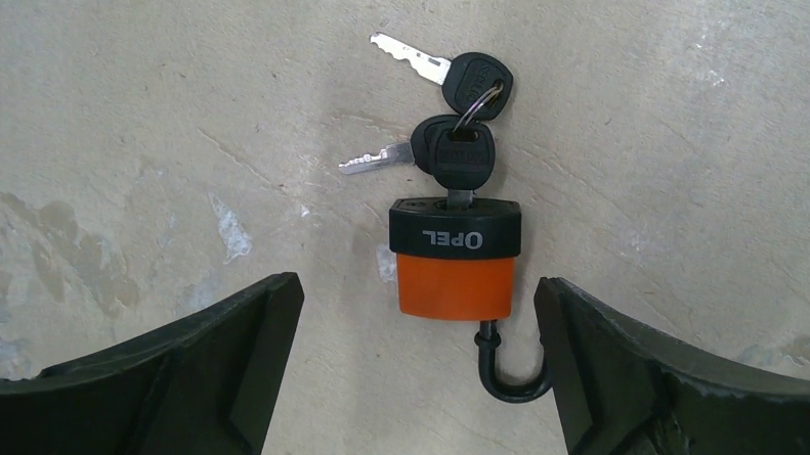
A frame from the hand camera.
Measured sideways from the fingers, the position of the orange-and-black padlock at pixel (457,246) is 1.3 cm to the right.
The lateral correction needed for the key at pixel (465,76) is to the right.
Along the tool axis, the key at pixel (465,76) sits beyond the tool tip by 6.0 cm.
